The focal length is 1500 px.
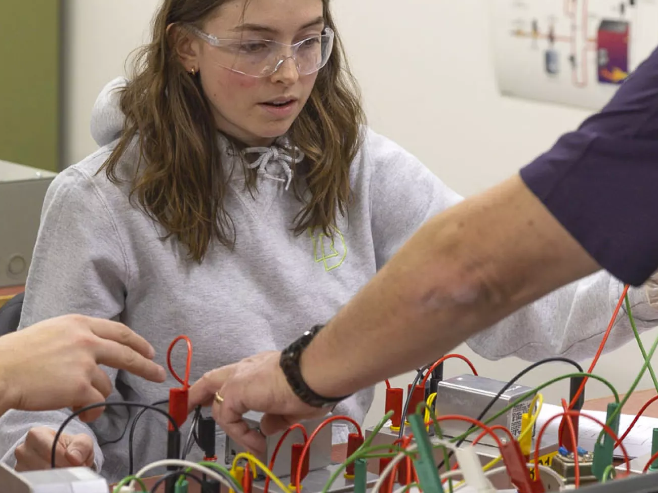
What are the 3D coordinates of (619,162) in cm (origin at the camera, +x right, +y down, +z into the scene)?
(20, -6, 105)

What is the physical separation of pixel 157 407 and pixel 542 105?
5.58 feet

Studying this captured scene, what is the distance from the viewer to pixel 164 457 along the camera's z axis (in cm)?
192

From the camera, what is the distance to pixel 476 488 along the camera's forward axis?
3.91 ft

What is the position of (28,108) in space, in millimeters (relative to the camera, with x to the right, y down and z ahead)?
(-901, -413, 4477)

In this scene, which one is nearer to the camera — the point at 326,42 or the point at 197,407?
the point at 197,407

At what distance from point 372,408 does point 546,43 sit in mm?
870

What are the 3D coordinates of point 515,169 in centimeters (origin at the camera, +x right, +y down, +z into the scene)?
(40, -17, 325)

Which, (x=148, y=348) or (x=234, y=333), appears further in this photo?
(x=234, y=333)

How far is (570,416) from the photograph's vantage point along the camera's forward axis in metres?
1.64

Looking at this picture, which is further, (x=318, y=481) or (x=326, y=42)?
(x=326, y=42)

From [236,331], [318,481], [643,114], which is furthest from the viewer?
[236,331]

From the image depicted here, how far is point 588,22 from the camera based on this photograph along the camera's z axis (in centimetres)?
307

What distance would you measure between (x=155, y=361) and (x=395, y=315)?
87 cm

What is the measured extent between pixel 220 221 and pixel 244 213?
0.05m

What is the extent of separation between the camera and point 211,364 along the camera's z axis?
2.06 m

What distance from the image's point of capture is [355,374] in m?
1.29

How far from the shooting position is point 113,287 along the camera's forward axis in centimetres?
204

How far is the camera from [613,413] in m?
1.72

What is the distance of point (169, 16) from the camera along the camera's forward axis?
6.91ft

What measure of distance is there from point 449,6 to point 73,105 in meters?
1.59

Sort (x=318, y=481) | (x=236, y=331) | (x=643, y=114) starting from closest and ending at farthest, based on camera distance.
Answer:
(x=643, y=114), (x=318, y=481), (x=236, y=331)

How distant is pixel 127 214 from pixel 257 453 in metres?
0.58
